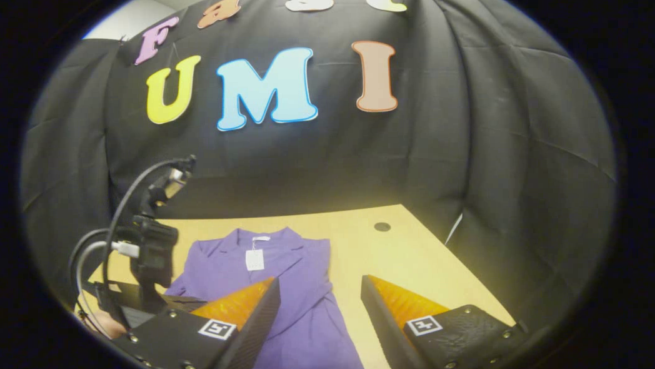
The garment located at (299, 327) and point (460, 64) differ in depth, and the closer of them is the garment located at (299, 327).
Point (272, 60) appears at a camera distance of 52.8 cm.
The camera is separated from point (331, 316) by 27.8 cm.
Along the camera's viewing axis, point (227, 293) is 30.7 cm out.
Straight-line distance, point (331, 316) to the garment located at (299, 327): 6.2 cm.
The distance from the camera to point (234, 244) comes out to 47.1 cm.
